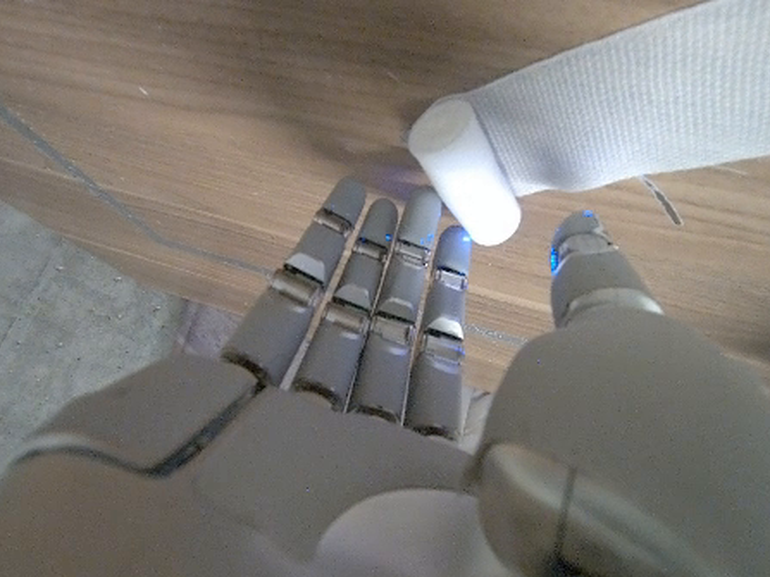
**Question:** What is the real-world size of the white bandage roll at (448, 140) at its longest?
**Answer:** 5 centimetres.

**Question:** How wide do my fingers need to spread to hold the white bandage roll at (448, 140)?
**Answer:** 2 centimetres.

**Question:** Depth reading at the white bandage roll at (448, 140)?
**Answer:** 12 centimetres.

